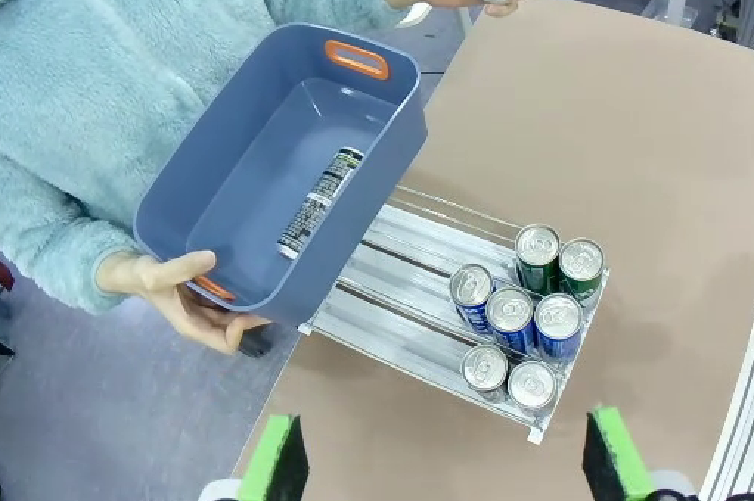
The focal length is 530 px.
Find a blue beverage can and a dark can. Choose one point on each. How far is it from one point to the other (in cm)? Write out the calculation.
Blue beverage can: pixel (511, 304), depth: about 57.2 cm
Dark can: pixel (471, 282), depth: about 59.4 cm
Difference across the image: about 4.8 cm
Depth difference = 59.4 - 57.2 = 2.2 cm
Total distance = sqrt(difference across the image^2 + depth difference^2) = sqrt(4.8^2 + 2.2^2) = 5.3 cm
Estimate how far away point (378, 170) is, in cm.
48.6
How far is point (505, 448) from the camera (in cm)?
64.6
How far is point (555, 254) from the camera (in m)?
0.586
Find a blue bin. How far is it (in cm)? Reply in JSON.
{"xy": [317, 90], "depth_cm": 59.0}
